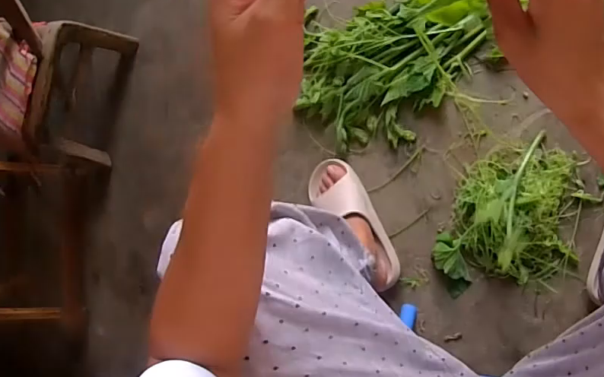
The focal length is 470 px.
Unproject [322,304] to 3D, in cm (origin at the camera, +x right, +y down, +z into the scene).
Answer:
(1.9, 11.7, 46.3)

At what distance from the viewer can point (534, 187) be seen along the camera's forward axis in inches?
27.23

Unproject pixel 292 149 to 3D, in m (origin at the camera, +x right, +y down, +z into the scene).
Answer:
(-0.019, -0.076, 0.923)

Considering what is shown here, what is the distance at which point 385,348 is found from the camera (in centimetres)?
47.5

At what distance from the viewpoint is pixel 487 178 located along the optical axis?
0.755 meters

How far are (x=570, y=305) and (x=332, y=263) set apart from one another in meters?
0.473

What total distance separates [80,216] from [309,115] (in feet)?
2.246

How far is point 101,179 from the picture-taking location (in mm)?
1123

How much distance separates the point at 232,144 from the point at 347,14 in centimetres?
69.2

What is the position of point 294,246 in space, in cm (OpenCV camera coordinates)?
(-0.8, 5.9, 48.1)

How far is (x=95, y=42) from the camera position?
0.972m

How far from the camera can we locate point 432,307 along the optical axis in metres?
0.806

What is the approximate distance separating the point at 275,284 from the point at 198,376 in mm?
129

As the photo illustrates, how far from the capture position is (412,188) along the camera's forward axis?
0.824 m

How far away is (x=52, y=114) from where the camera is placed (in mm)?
911

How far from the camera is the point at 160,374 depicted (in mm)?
323
